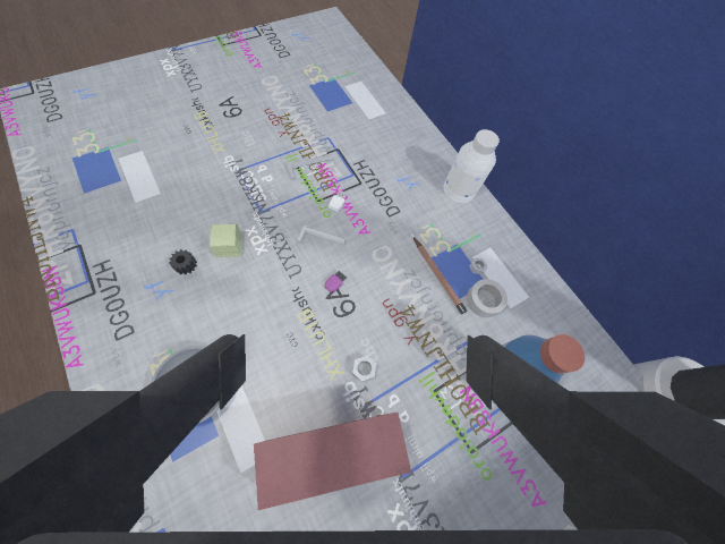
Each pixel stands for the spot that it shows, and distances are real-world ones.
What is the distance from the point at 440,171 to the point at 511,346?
318 mm

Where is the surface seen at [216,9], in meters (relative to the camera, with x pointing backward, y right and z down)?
(-1.689, -0.718, -1.293)

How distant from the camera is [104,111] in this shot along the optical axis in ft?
1.75

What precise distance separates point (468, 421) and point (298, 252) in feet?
0.97

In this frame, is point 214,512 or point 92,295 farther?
point 92,295

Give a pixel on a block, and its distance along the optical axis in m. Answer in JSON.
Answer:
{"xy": [329, 459], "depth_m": 0.306}

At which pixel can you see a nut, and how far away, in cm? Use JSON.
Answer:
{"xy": [369, 363], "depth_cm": 40.0}

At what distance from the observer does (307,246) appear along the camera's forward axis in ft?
1.54

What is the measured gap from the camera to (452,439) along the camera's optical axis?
387 millimetres

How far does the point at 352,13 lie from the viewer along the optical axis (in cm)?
177.4

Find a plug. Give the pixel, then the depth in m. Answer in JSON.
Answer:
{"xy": [334, 281], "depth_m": 0.441}

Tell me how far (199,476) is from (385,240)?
349 mm

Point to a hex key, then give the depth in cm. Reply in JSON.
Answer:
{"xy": [318, 234], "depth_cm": 47.1}

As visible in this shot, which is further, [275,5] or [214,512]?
[275,5]

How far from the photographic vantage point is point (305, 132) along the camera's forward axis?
552 mm

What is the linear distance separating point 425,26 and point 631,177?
1.883 ft

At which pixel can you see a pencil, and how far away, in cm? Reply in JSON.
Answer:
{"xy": [440, 277], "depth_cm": 45.8}

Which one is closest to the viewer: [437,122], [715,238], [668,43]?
[668,43]

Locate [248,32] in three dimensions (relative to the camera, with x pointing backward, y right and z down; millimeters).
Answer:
(-638, -212, -446)

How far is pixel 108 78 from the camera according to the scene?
22.08 inches

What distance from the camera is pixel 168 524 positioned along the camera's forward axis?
13.16 inches

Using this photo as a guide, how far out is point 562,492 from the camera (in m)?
0.38
